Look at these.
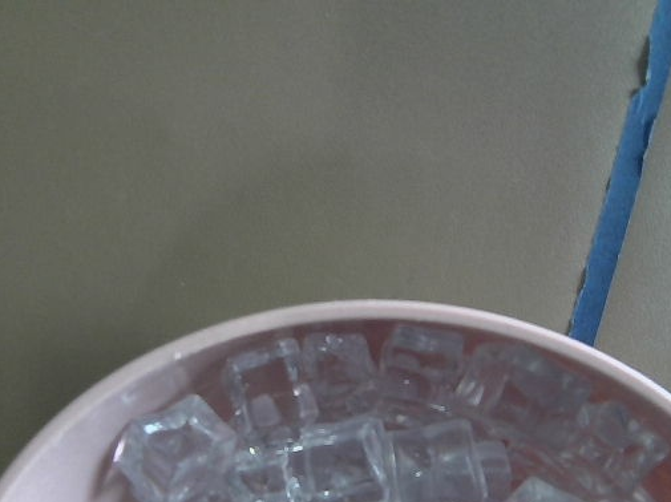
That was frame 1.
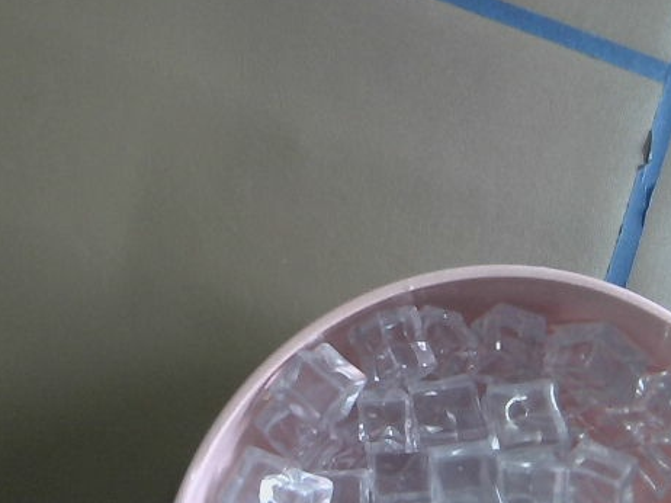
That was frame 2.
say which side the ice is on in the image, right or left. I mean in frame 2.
right
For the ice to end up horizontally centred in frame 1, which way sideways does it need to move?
right
